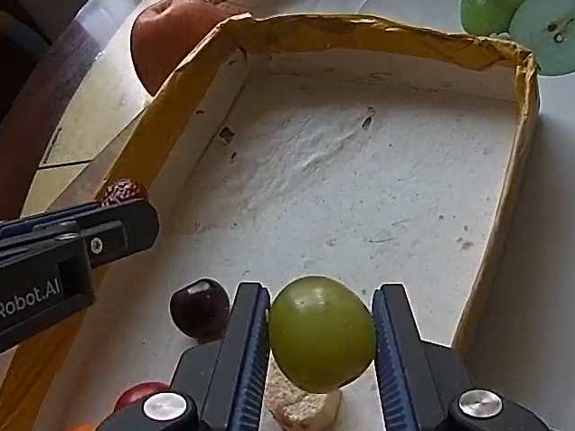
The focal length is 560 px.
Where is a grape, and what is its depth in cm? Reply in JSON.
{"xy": [319, 323], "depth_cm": 11.2}
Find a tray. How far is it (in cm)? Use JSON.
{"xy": [359, 152], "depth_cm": 28.9}
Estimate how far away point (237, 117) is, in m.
0.332
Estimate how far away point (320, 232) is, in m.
0.269
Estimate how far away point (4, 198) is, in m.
0.447
